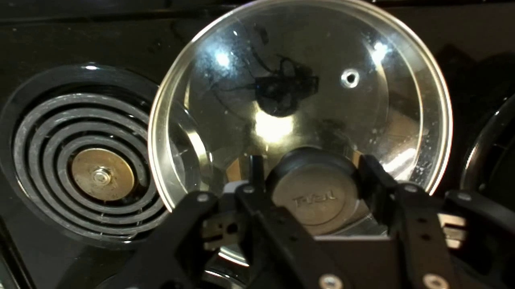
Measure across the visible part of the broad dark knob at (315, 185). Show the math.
Physical span ~ 5.1 cm
Edges: (282, 158), (353, 216)
Apparent span = sqrt((353 - 282)**2 + (216 - 158)**2) = 92 px
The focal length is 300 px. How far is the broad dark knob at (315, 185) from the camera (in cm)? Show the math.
Depth = focal length * physical span / apparent span = 300 * 5.1 / 92 = 16.6 cm
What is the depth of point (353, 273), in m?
0.08
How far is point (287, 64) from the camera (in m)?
0.22
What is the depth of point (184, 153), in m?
0.23
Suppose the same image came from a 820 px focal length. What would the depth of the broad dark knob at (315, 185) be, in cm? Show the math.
Depth = focal length * physical span / apparent span = 820 * 5.1 / 92 = 45.5 cm
